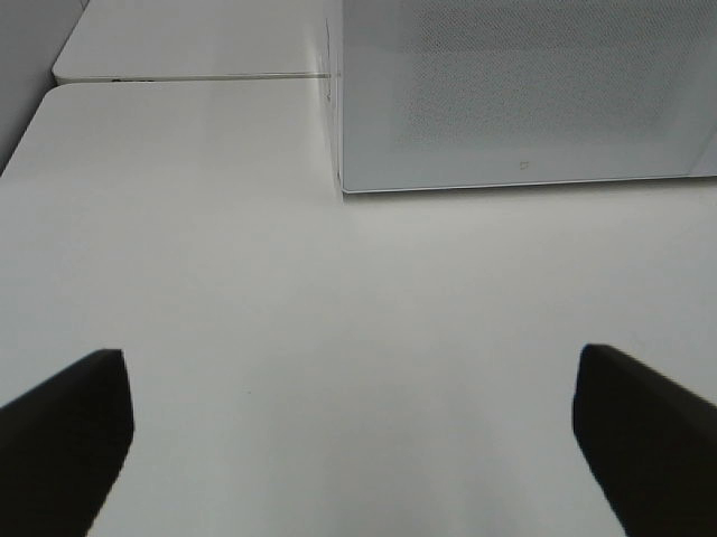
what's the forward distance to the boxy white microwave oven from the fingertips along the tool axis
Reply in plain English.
34.3 cm.

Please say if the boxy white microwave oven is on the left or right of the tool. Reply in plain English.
Right for the boxy white microwave oven.

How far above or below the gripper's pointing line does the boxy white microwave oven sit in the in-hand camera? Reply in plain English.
About 2.8 cm up.

